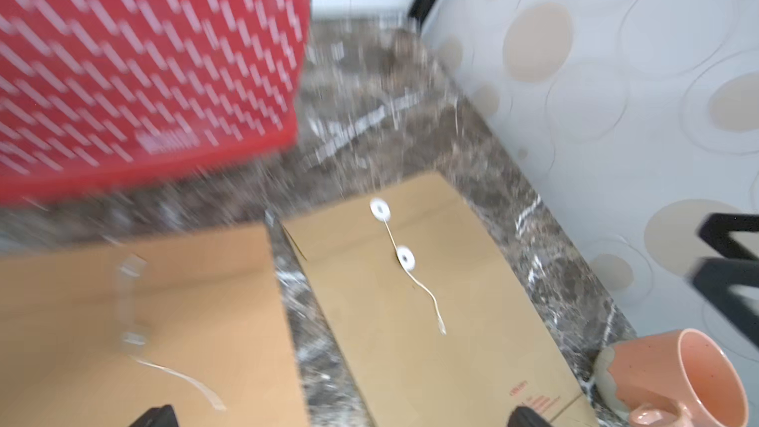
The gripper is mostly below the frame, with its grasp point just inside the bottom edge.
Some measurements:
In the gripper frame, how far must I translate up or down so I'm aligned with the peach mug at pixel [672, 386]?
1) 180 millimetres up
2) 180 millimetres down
2
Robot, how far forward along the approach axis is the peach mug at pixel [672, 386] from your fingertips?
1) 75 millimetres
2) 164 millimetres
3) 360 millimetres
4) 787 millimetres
2
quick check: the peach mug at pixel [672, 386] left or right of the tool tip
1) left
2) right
2
